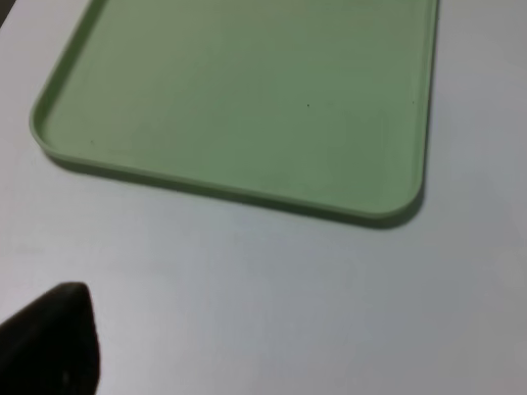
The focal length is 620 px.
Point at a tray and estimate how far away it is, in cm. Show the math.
Location: (256, 52)
Endpoints: (68, 43), (431, 75)
Span in pixels = sqrt((431 - 68)^2 + (75 - 43)^2) = 364 px
Actual span: about 26.4 cm
Distance = focal length * actual span / span in pixels = 620 * 26.4 / 364 = 45.0 cm
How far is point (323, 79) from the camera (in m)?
0.453
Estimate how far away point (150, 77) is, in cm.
44.5
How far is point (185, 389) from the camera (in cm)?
33.0
